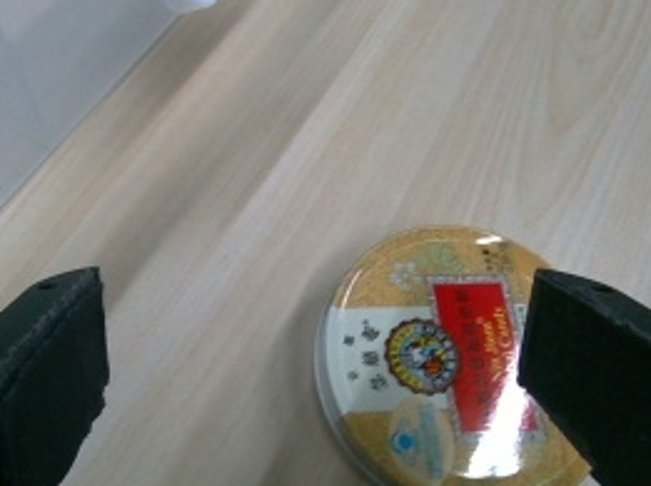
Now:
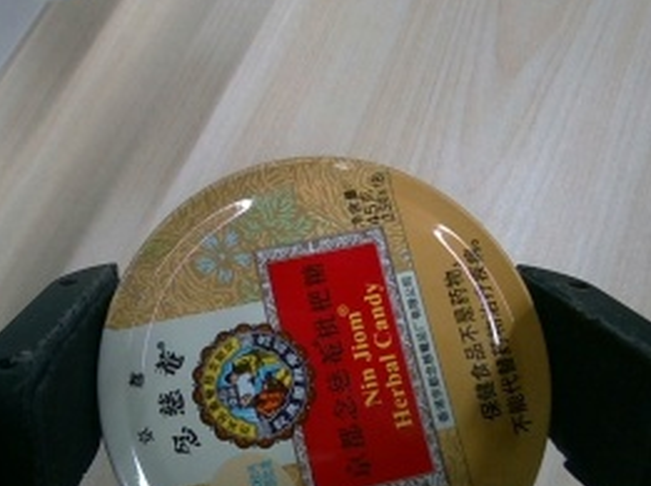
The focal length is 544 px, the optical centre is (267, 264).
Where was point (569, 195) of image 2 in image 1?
[621, 237]
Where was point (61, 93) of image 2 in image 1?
[161, 111]
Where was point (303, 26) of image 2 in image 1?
[376, 76]
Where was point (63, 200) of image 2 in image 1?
[155, 198]
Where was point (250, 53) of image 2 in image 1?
[329, 94]
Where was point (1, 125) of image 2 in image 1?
[106, 132]
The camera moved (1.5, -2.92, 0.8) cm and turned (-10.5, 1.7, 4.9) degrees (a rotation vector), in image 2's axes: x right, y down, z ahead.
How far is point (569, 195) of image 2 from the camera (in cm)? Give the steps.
Match in image 1: (621, 237)
Lens distortion: small
With the camera's turn undone = (621, 237) rotated by (10.5, -1.7, -4.9) degrees = (601, 106)
Parallax in y = 106 − 195 = -89 px
Pixels from centre = 106 − 264 = -158 px
Depth = (focal length × move down − pixels from centre × move ahead) / parallax = (544 × (-2.92) − (-158) × 0.8) / (-89) = (-1588.48 − (-126.4)) / (-89) = -1462.08 / (-89) = 16.4 cm
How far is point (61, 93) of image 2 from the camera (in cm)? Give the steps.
Match in image 1: (161, 111)
Lens distortion: small
With the camera's turn undone = (161, 111) rotated by (10.5, -1.7, -4.9) degrees = (118, 6)
Parallax in y = 6 − 93 = -87 px
Pixels from centre = 6 − 264 = -258 px
Depth = (focal length × move down − pixels from centre × move ahead) / parallax = (544 × (-2.92) − (-258) × 0.8) / (-87) = (-1588.48 − (-206.4)) / (-87) = -1382.08 / (-87) = 15.9 cm
